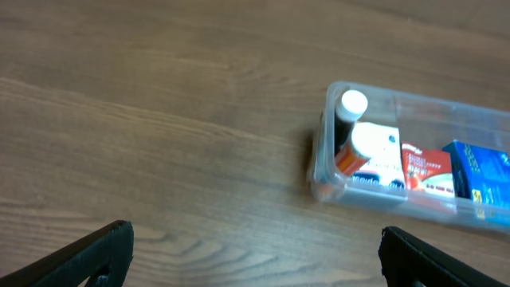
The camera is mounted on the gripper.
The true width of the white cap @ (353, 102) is 0.036 meters.
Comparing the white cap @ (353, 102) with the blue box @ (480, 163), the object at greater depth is the blue box.
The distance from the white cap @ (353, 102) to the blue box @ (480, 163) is 0.234 meters.
